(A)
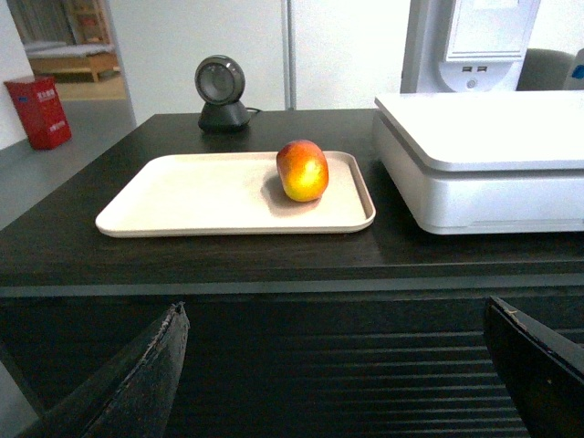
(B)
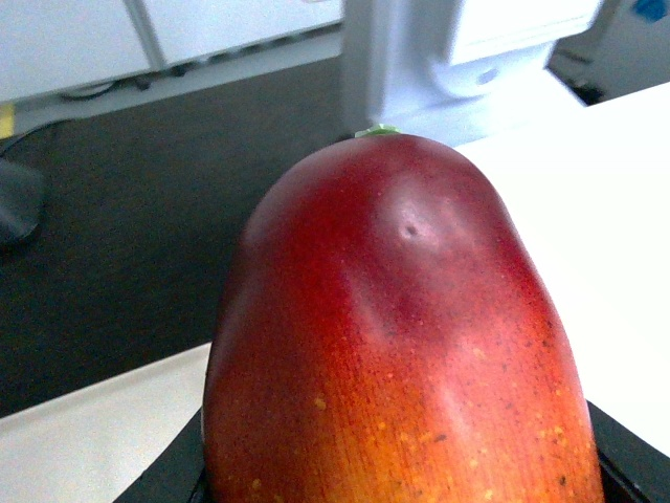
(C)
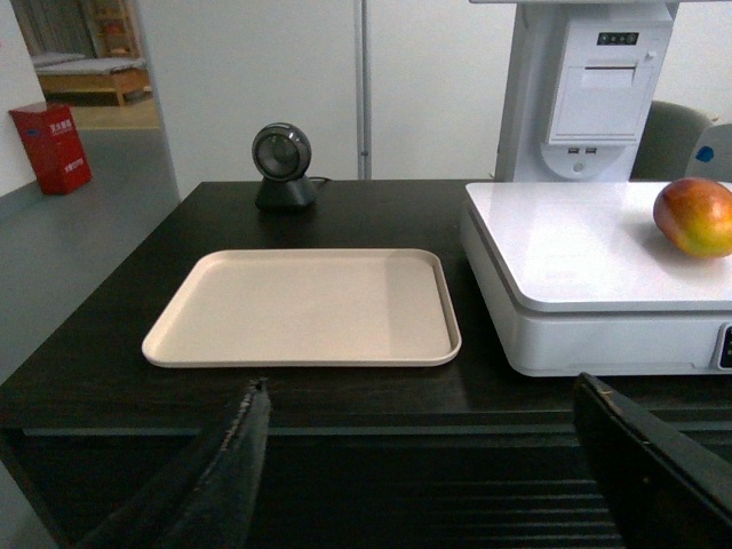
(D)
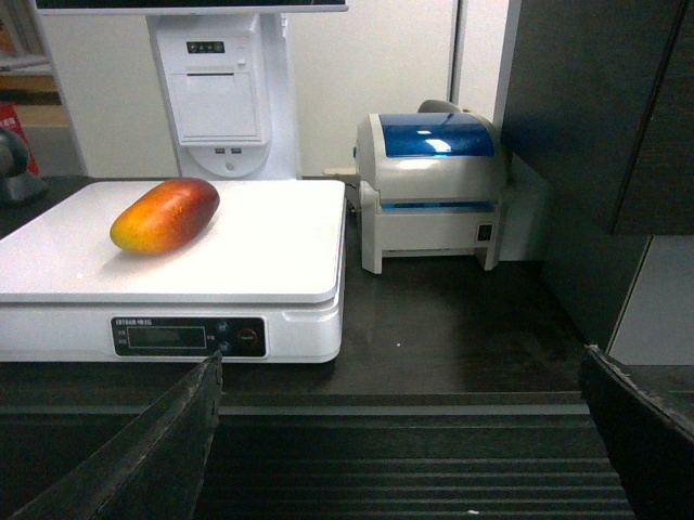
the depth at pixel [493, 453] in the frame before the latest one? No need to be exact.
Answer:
391 mm.
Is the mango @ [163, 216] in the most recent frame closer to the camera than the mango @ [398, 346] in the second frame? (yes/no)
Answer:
No.
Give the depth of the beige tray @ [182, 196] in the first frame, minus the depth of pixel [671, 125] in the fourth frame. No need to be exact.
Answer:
216 mm.
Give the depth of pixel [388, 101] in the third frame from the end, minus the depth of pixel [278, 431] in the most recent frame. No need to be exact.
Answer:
-73 mm.
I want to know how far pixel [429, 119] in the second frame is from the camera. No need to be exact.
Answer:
347 mm.
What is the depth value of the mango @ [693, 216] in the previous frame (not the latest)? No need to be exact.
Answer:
392 mm.
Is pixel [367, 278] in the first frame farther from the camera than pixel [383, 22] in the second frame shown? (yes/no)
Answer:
Yes.
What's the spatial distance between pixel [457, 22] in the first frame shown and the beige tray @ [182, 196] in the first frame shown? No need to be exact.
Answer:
468 mm.
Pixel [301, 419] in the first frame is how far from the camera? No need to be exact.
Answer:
421 mm.
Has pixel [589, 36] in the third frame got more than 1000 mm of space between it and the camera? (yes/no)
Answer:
No.
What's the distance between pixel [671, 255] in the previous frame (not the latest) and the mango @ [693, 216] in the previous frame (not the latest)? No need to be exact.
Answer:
42 mm.
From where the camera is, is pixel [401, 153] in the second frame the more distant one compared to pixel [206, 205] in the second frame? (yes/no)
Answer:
No.
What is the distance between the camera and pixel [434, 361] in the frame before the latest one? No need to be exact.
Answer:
417 mm.
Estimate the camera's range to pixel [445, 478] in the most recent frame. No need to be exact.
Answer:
432 mm.
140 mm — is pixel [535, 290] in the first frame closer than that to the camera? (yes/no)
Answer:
No.
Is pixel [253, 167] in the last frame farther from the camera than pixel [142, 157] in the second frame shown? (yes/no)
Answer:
Yes.
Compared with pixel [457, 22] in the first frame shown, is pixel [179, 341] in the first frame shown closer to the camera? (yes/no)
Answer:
Yes.
